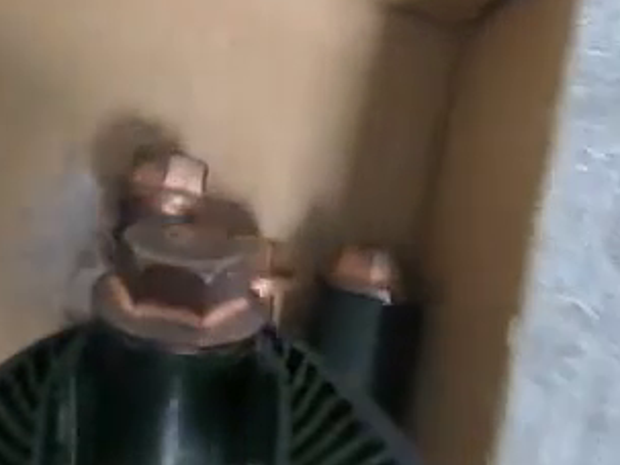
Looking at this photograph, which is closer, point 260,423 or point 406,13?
point 260,423

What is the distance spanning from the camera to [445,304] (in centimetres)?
18.5

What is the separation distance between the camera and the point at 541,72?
0.17 metres

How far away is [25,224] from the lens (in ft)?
0.60

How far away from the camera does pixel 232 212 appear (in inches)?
7.54

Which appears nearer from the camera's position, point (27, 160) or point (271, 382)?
point (271, 382)

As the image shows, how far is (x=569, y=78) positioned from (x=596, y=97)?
0.05 metres

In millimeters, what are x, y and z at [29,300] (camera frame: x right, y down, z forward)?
(-56, 14, 181)

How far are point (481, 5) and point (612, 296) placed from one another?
69 mm

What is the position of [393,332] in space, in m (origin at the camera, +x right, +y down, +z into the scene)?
(0.016, 0.019, 0.184)

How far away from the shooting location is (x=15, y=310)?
7.09 inches

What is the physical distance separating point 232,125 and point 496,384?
2.94 inches

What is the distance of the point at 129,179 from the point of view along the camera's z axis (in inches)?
7.39

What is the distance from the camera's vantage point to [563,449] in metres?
0.20

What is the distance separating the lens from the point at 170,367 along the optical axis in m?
0.12

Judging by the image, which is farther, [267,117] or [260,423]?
[267,117]

